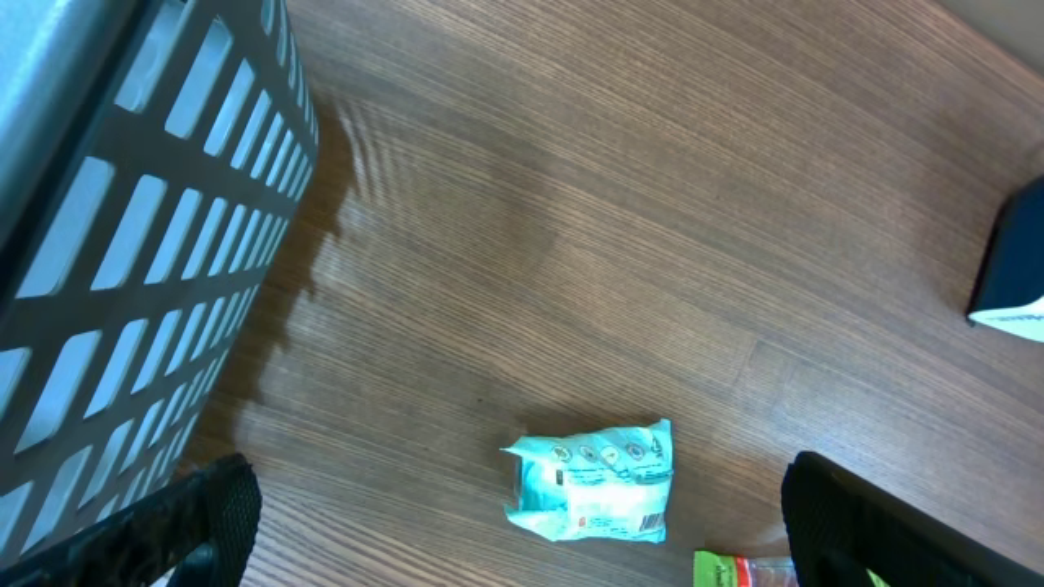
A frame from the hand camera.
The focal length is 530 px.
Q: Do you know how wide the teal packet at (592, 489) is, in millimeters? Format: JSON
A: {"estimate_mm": 60}
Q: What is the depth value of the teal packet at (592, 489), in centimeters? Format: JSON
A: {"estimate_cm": 31.1}
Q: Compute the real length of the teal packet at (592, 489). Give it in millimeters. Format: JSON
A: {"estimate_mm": 97}
